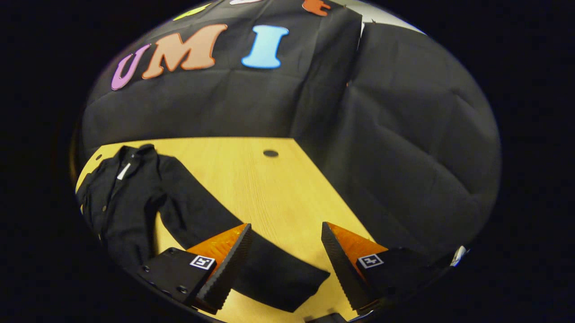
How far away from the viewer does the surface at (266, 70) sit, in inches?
It's about 17.8 inches away.
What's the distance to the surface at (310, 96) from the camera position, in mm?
Somewhere near 581 millimeters.
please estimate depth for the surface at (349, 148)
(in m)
Close to 0.658 meters.
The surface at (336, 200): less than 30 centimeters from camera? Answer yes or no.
no
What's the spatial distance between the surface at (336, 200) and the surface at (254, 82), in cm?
About 56.7 centimeters.
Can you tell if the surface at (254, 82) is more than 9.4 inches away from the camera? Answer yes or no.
yes
